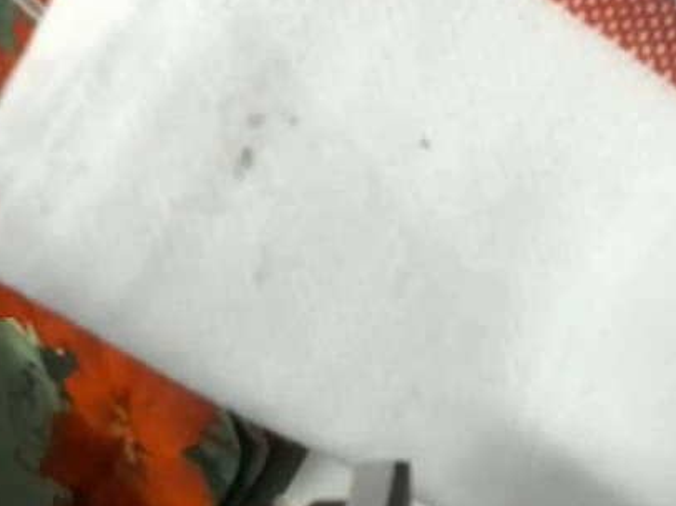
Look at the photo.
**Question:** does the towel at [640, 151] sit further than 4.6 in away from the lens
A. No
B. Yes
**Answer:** B

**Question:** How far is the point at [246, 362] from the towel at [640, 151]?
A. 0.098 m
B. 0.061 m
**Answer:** B

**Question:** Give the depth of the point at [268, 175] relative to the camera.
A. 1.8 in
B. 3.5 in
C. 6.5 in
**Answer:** C

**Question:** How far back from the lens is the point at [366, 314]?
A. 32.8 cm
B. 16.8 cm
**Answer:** B

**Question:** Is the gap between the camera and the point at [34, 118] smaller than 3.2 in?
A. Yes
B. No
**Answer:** B

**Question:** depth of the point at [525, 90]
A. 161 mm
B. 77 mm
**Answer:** A

